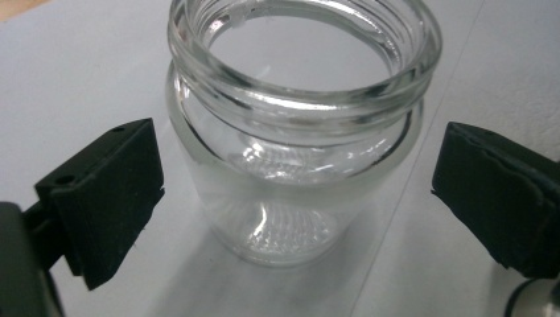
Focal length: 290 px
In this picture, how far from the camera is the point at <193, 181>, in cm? Roughly 14.9 cm.
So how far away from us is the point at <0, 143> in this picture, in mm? Roughly 158 mm.
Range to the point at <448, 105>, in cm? Roughly 19.7 cm.
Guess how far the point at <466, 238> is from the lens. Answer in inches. Roughly 5.7 in.
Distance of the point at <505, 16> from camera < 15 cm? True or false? False.
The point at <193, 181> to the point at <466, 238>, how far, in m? Roughly 0.143 m.
